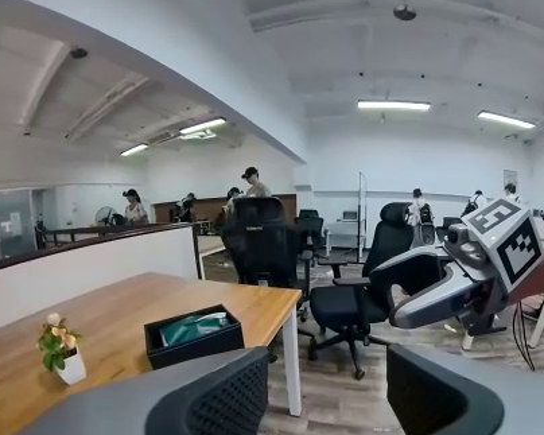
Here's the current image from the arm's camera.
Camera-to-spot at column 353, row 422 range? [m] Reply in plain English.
It's 0.70 metres away.

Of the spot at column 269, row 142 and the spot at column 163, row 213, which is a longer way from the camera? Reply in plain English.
I'd go with the spot at column 163, row 213.

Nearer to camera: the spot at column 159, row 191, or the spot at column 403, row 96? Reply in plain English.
That's the spot at column 403, row 96.

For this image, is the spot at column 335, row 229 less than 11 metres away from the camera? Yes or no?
Yes

